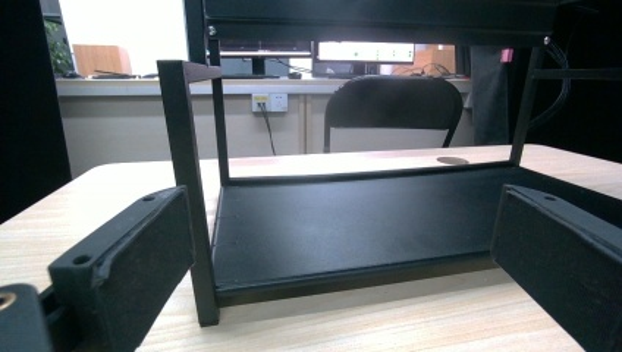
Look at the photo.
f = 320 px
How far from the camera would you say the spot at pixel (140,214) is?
The distance from the camera to the spot at pixel (140,214) is 0.078 meters.
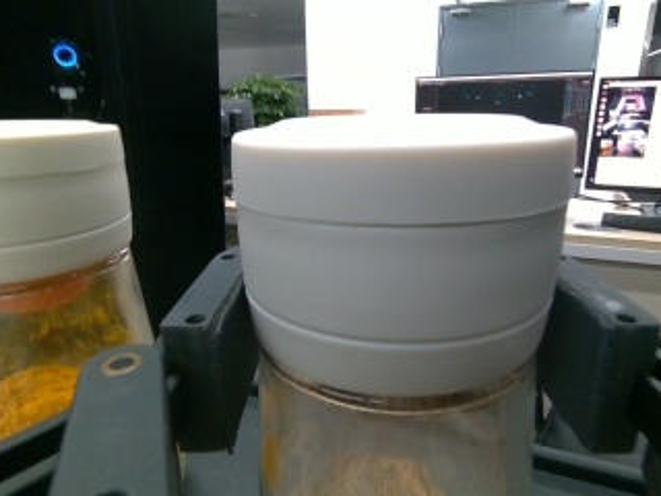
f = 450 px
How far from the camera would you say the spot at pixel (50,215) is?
The distance from the camera to the spot at pixel (50,215) is 0.120 meters.
